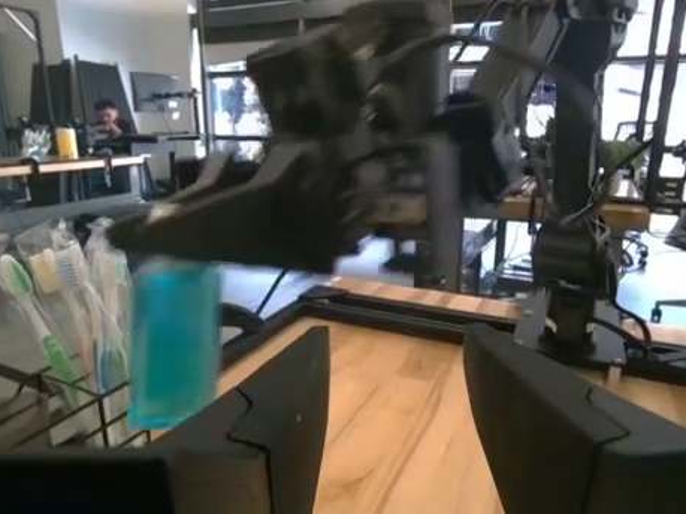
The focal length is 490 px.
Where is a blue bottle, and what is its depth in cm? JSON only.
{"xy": [177, 310], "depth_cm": 19.1}
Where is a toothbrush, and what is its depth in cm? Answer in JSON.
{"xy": [17, 283], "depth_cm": 30.0}
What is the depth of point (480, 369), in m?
0.094
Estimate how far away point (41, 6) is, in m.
3.877
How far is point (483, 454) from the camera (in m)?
0.422
